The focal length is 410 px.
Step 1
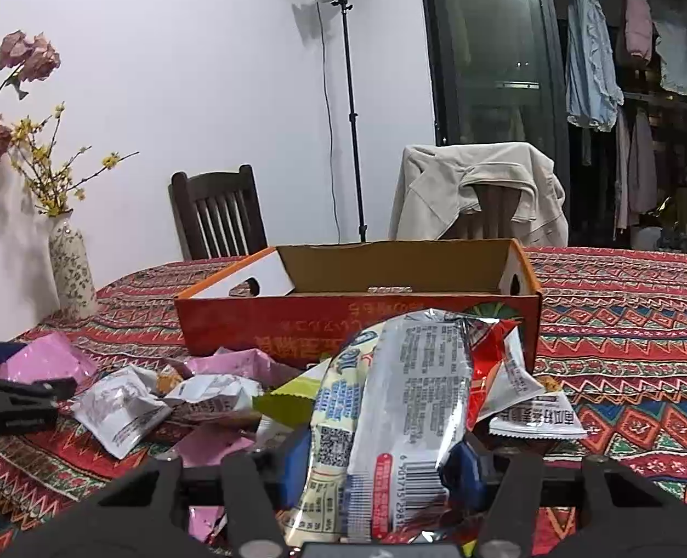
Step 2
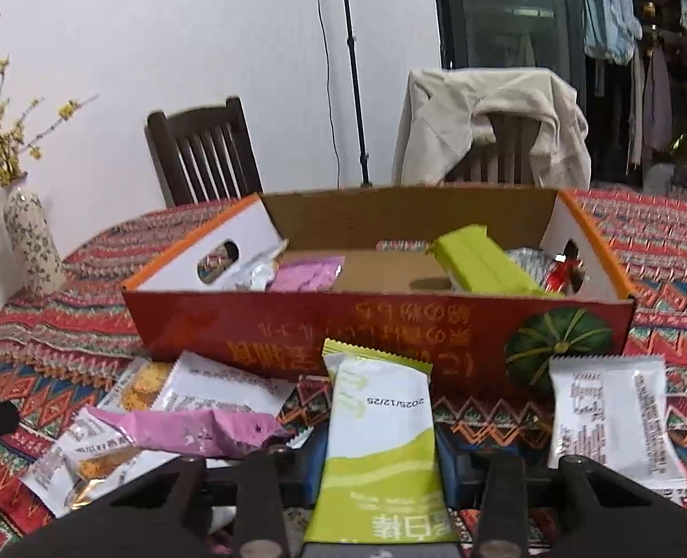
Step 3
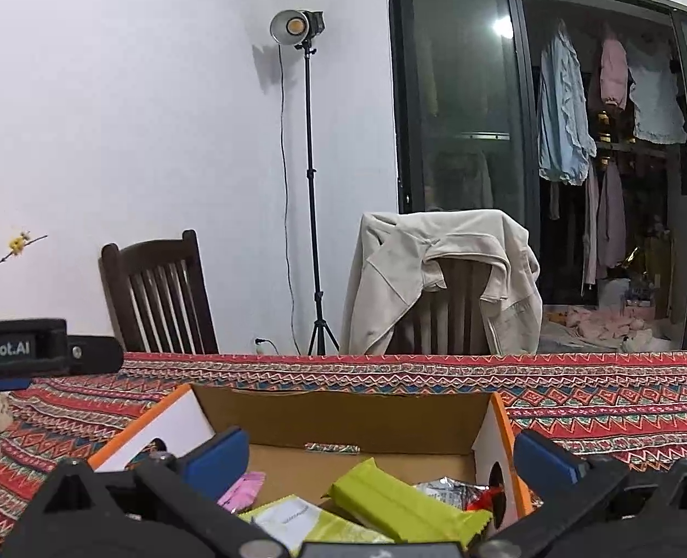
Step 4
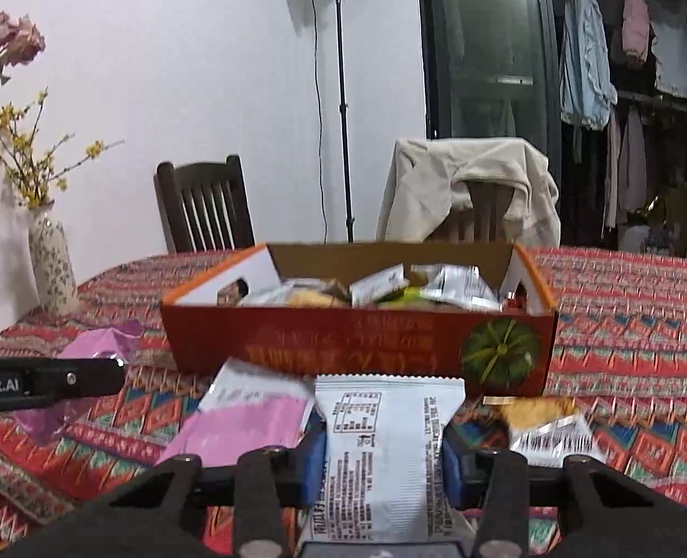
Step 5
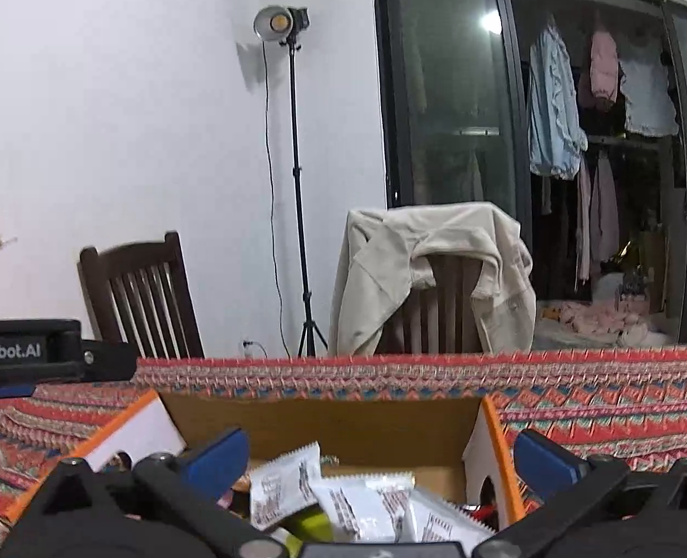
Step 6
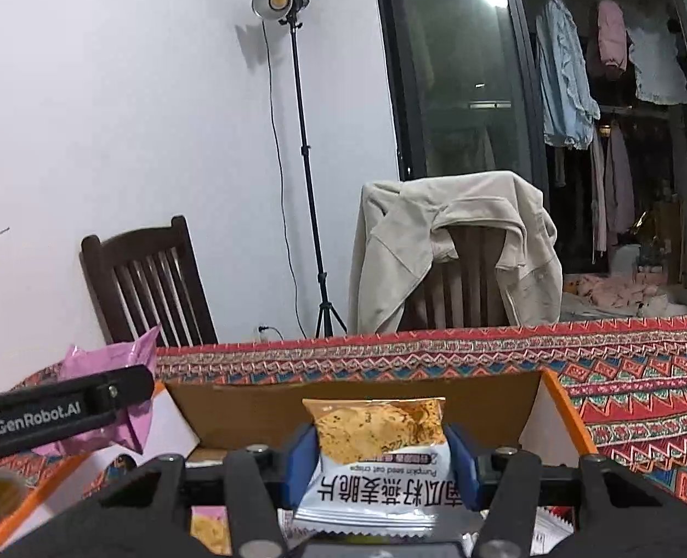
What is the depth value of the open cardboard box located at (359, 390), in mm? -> The image puts the open cardboard box located at (359, 390) at a depth of 290 millimetres.
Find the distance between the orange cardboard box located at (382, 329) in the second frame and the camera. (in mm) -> The orange cardboard box located at (382, 329) in the second frame is at a depth of 210 millimetres.
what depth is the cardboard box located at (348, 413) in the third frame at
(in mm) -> From the lens, the cardboard box located at (348, 413) in the third frame is about 379 millimetres away.
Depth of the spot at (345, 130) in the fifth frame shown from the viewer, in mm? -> Seen from the camera, the spot at (345, 130) in the fifth frame shown lies at a depth of 1773 millimetres.
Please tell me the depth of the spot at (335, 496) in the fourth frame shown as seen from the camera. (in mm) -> The distance between the lens and the spot at (335, 496) in the fourth frame shown is 108 millimetres.
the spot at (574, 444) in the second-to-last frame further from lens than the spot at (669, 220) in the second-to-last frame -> No.
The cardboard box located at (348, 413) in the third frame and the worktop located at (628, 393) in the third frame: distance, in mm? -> The 3D distance between the cardboard box located at (348, 413) in the third frame and the worktop located at (628, 393) in the third frame comes to 374 millimetres.
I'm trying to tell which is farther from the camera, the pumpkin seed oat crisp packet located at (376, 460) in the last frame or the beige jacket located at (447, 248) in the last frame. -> Of the pumpkin seed oat crisp packet located at (376, 460) in the last frame and the beige jacket located at (447, 248) in the last frame, the one farther from the camera is the beige jacket.
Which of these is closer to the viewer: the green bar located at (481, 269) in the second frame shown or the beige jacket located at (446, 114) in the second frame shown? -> Looking at the green bar located at (481, 269) in the second frame shown and the beige jacket located at (446, 114) in the second frame shown, the camera sits closer to the green bar.
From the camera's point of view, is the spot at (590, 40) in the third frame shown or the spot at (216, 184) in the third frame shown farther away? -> Of the spot at (216, 184) in the third frame shown and the spot at (590, 40) in the third frame shown, the more distant from the viewpoint is the spot at (590, 40) in the third frame shown.
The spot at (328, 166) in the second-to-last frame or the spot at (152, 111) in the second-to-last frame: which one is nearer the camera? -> Measured from the camera, the closer of the spot at (328, 166) in the second-to-last frame and the spot at (152, 111) in the second-to-last frame is the spot at (152, 111) in the second-to-last frame.
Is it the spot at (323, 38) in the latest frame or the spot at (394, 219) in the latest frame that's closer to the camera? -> Of the spot at (394, 219) in the latest frame and the spot at (323, 38) in the latest frame, the one nearer the lens is the spot at (394, 219) in the latest frame.
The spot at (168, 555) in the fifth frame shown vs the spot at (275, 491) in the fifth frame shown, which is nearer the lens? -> Of the spot at (168, 555) in the fifth frame shown and the spot at (275, 491) in the fifth frame shown, the camera is closer to the spot at (168, 555) in the fifth frame shown.
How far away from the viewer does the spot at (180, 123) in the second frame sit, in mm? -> The spot at (180, 123) in the second frame lies at roughly 924 millimetres from the camera.
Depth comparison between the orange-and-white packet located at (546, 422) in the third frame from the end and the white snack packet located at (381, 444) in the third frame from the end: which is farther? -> Depth comparison of the orange-and-white packet located at (546, 422) in the third frame from the end and the white snack packet located at (381, 444) in the third frame from the end: the farther is the orange-and-white packet.
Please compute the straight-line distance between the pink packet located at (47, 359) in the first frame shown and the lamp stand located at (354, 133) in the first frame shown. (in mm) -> Straight-line distance, the pink packet located at (47, 359) in the first frame shown to the lamp stand located at (354, 133) in the first frame shown: 1809 millimetres.
